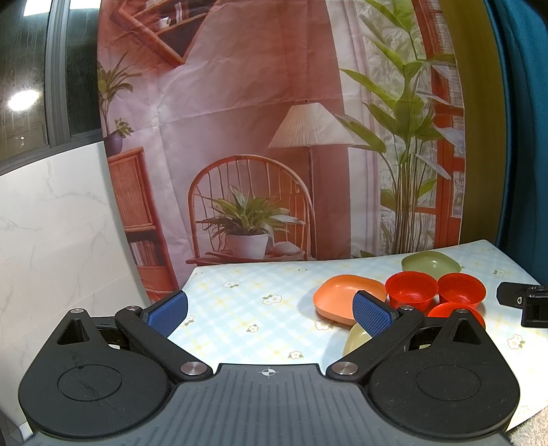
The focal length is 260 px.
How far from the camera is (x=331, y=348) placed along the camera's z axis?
16.14 inches

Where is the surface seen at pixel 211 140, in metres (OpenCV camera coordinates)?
(-0.161, -0.260, 0.690)

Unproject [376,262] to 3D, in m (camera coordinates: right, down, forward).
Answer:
(0.296, 0.083, 0.655)

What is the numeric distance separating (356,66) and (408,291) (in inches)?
22.03

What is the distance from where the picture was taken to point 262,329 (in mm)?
484

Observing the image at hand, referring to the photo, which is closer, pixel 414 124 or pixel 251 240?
pixel 414 124

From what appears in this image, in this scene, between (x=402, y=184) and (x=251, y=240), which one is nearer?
(x=402, y=184)

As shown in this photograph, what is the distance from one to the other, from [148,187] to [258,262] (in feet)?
1.448

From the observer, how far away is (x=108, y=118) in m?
0.704

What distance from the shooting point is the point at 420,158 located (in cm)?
60.2

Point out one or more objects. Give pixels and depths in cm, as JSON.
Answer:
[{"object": "orange plate", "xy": [345, 297], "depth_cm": 53.0}, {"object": "red bowls", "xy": [410, 291], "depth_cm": 48.7}, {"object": "white marble-look wall", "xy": [51, 223], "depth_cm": 71.0}]

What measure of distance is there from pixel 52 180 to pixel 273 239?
2.806 ft

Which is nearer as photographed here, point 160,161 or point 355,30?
point 355,30

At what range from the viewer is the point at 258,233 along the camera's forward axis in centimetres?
78.6

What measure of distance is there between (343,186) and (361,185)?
0.170 feet

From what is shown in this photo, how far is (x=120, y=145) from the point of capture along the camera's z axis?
0.741 meters

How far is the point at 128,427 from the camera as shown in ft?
0.115

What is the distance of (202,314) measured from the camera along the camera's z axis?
1.812ft
